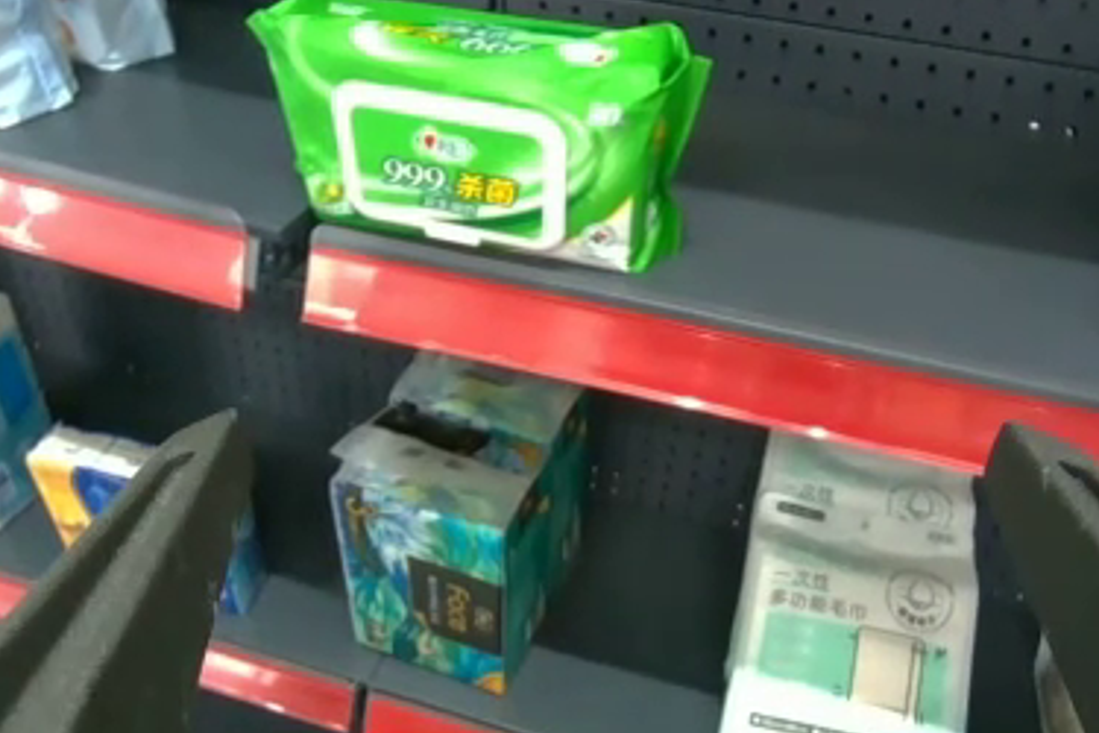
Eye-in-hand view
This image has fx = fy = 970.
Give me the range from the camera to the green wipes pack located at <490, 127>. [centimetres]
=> Approx. 42.4 cm.
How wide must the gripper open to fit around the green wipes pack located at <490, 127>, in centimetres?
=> Approx. 10.6 cm.
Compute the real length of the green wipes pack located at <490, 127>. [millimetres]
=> Approx. 187 mm.
